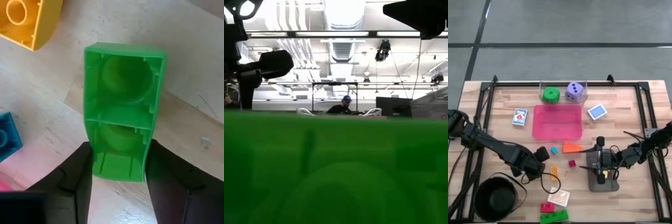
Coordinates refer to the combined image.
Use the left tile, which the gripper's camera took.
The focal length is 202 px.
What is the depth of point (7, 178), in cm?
19.0
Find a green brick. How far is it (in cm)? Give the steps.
Location: (122, 109)
Edges: (84, 109), (157, 115)
Size in the image = √((157 - 84)² + (115 - 109)²) = 73 px
Physical size ≈ 3.1 cm
Distance from the camera = focal length · physical size / size in the image = 202 · 3.1 / 73 = 8.6 cm
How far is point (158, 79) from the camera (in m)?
0.078
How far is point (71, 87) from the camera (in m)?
0.136
